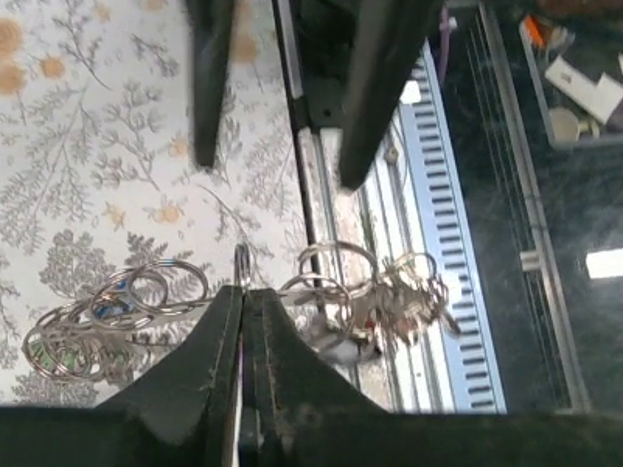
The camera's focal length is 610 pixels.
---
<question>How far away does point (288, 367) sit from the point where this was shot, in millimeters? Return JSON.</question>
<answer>{"answer_mm": 93}</answer>
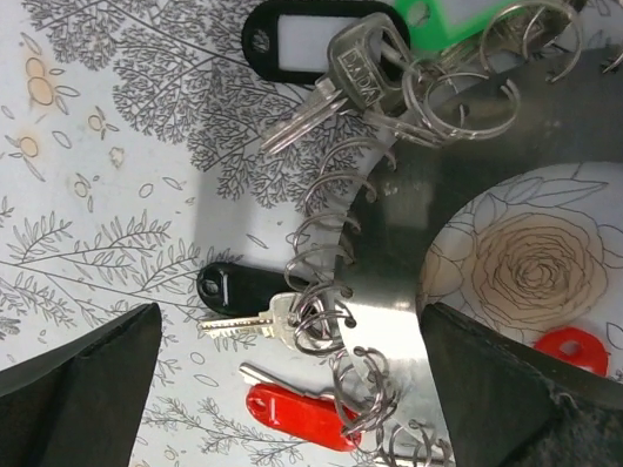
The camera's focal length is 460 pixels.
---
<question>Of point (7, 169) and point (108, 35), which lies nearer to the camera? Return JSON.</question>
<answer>{"answer": "point (108, 35)"}</answer>
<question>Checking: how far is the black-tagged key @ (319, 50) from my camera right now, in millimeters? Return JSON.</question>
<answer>{"answer_mm": 134}</answer>
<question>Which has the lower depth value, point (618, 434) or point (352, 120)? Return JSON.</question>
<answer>{"answer": "point (618, 434)"}</answer>
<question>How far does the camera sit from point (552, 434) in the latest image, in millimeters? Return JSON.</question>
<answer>{"answer_mm": 76}</answer>
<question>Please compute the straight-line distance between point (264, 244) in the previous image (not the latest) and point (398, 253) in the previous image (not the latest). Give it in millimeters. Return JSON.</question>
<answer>{"answer_mm": 110}</answer>
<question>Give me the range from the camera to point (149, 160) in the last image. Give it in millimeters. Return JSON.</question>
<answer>{"answer_mm": 163}</answer>
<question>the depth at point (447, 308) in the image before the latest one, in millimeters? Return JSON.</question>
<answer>{"answer_mm": 497}</answer>
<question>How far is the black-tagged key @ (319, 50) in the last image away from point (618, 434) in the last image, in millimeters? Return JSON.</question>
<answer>{"answer_mm": 115}</answer>
